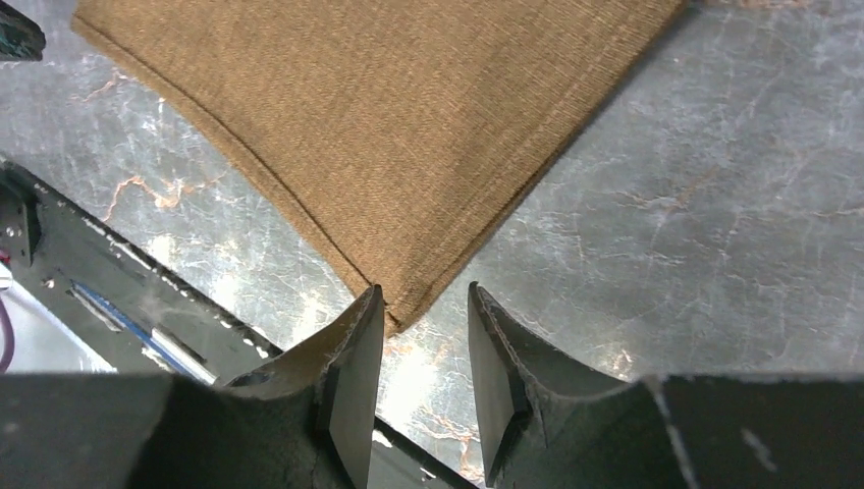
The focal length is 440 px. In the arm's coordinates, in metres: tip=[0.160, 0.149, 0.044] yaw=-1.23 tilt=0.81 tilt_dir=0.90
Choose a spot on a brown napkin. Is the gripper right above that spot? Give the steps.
Brown napkin: at (394, 111)
Going straight down, the gripper lands at: (468, 269)
Offset right in the picture: about -0.032 m
Offset up in the picture: about 0.062 m
Picture right, in the arm's axes = (cos(yaw), sin(yaw)) = (cos(-1.23), sin(-1.23)) = (0.334, -0.942)
Picture up, in the arm's axes = (-sin(yaw), cos(yaw)) = (0.942, 0.334)
Move = offset right * picture right + offset up * picture up = -0.032 * (0.334, -0.942) + 0.062 * (0.942, 0.334) = (0.048, 0.051) m
New position = tip + move = (0.160, 0.149) + (0.048, 0.051) = (0.208, 0.200) m
Distance to move = sqrt(0.048^2 + 0.051^2) = 0.070 m
Lined up (within 0.02 m)? 0.070 >= 0.02, so no
